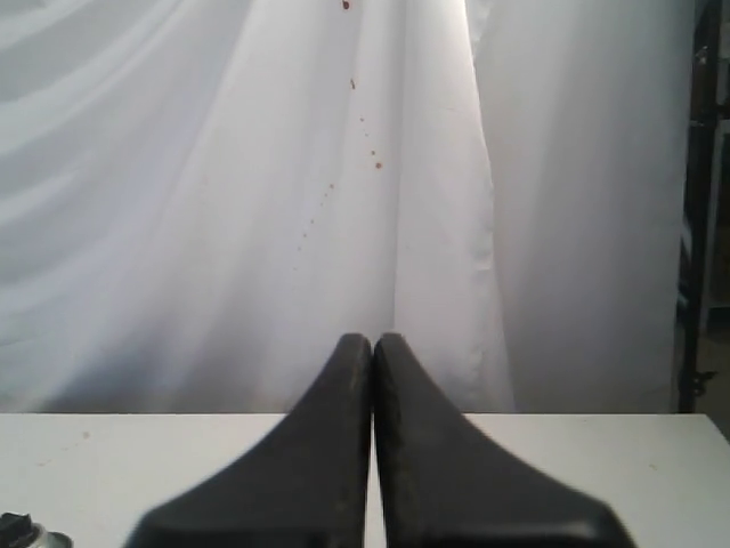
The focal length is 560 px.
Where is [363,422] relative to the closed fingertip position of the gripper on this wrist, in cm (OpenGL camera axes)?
(-0.2, 0.7, 3.3)

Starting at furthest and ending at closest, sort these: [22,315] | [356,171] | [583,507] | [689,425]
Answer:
[22,315], [356,171], [689,425], [583,507]

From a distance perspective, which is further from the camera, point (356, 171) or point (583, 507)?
point (356, 171)

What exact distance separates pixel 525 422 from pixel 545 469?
94 millimetres

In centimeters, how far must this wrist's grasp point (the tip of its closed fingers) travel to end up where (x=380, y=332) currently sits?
75.1

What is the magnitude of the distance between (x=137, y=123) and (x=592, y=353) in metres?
0.789

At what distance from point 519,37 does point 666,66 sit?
21.1 cm

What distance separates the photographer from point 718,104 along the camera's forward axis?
2.506ft

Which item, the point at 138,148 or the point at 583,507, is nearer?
the point at 583,507

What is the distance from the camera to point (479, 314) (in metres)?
0.824

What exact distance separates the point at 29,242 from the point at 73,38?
0.337 metres

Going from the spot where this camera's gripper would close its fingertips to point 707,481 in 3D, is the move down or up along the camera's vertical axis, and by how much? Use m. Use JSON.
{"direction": "down", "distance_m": 0.193}

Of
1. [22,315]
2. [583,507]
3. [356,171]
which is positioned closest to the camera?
[583,507]

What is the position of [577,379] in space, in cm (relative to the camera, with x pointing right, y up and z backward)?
(34.1, -20.5, -90.2)

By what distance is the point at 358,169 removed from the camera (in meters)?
0.819

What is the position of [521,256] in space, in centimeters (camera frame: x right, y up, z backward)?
(24.6, -0.8, -87.5)

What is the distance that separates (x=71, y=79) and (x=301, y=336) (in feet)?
1.750

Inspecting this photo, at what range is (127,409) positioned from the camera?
95.9 centimetres

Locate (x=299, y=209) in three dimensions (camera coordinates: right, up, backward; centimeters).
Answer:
(-9.7, 6.3, -85.0)

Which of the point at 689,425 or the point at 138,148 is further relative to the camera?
the point at 138,148

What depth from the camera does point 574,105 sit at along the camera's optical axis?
2.724 feet

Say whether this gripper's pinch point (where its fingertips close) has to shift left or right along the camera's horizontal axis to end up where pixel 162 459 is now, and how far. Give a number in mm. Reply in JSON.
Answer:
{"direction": "left", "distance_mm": 242}

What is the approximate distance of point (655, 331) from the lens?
34.40 inches

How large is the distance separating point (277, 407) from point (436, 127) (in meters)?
0.510

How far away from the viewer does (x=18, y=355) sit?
0.971 metres

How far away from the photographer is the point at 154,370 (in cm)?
94.2

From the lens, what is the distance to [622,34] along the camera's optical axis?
805 mm
